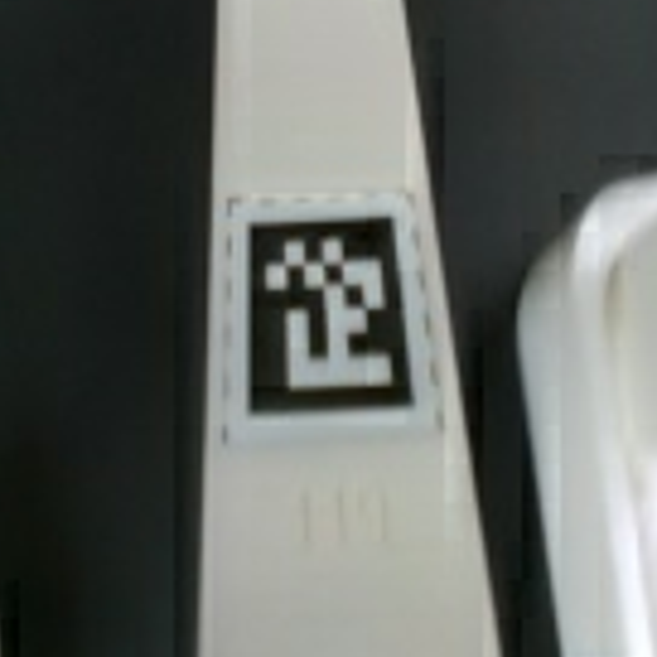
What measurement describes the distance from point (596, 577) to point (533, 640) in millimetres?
24

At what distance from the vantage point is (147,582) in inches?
7.39

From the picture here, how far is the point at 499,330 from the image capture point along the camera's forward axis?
0.212m

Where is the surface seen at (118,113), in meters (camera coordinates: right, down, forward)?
(-0.056, -0.032, 0.202)

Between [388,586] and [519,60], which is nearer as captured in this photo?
[388,586]

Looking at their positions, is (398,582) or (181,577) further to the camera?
(181,577)

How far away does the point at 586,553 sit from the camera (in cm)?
18.8

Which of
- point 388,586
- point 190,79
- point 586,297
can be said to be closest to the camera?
point 388,586

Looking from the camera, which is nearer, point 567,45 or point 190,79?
point 190,79

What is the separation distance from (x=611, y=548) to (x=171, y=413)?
0.108 metres

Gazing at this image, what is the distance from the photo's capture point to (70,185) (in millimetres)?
197

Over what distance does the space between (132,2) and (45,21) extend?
23 mm

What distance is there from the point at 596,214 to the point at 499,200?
0.122 feet

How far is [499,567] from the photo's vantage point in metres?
0.203

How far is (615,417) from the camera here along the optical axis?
0.593 ft

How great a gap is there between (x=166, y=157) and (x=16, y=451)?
0.188ft

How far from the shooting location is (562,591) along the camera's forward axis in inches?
7.89

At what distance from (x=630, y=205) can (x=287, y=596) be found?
12.8cm

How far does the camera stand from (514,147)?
22.0 centimetres

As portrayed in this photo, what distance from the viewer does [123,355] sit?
0.194m

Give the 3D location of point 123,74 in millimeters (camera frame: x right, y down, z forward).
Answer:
(-55, -38, 203)

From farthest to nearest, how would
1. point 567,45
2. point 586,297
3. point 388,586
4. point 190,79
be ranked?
point 567,45 → point 190,79 → point 586,297 → point 388,586

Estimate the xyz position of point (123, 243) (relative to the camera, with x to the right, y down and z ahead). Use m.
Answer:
(-0.054, -0.012, 0.197)
